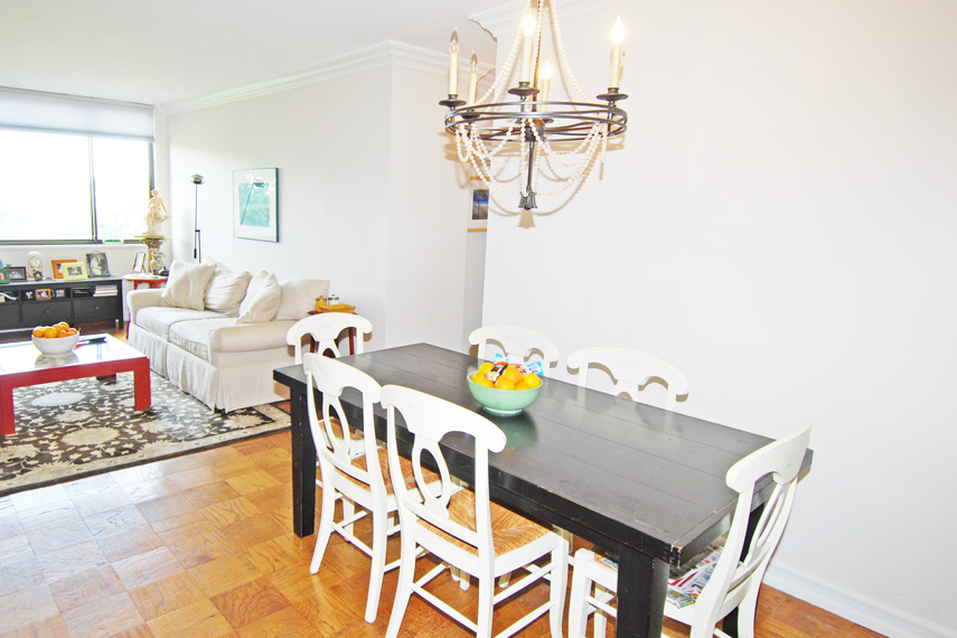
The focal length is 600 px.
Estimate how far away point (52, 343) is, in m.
4.20
